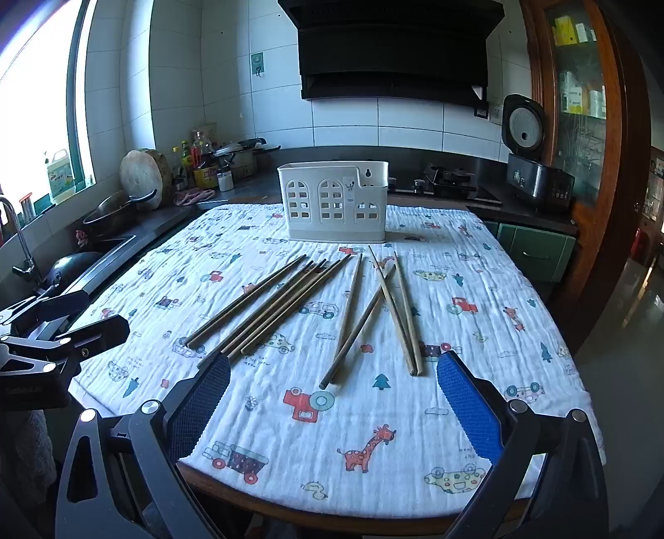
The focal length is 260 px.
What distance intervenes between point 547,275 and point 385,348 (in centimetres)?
95.9

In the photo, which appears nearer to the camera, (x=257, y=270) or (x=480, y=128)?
(x=257, y=270)

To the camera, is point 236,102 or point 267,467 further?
point 236,102

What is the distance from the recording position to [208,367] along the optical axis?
88 mm

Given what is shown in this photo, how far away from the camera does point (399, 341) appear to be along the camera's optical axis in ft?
0.89

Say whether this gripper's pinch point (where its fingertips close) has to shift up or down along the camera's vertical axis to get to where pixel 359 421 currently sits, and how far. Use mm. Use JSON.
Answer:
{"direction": "down", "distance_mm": 82}

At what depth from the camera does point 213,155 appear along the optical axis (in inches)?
38.95

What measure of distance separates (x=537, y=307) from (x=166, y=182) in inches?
47.71

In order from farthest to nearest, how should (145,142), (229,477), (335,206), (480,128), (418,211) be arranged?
(480,128) → (145,142) → (418,211) → (335,206) → (229,477)

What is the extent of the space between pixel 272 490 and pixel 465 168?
140.7cm

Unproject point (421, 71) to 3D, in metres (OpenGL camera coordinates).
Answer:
(0.410, 0.952, -0.806)

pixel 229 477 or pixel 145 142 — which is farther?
pixel 145 142

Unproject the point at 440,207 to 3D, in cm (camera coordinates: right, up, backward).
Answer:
(30.3, 20.6, -64.2)

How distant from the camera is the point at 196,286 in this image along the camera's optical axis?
1.245 ft

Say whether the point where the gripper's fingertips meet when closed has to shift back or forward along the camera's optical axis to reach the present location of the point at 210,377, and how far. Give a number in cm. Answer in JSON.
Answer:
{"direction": "back", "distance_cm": 4.3}

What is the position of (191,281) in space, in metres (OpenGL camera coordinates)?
(-0.239, 0.002, -0.393)

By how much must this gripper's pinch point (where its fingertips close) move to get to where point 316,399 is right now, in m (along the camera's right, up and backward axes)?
(-0.014, -0.070, -0.087)

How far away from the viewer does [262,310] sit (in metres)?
0.32

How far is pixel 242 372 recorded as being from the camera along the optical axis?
0.793 ft

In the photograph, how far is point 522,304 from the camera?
0.30m

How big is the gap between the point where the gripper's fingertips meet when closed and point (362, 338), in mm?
152

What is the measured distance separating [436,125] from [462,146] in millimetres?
174

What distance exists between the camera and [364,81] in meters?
0.92

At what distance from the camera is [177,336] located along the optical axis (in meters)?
0.28

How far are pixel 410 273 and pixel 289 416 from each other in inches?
10.58

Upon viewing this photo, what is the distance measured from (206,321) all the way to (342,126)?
118.7 centimetres

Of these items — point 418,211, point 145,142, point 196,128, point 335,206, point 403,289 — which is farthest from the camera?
point 196,128
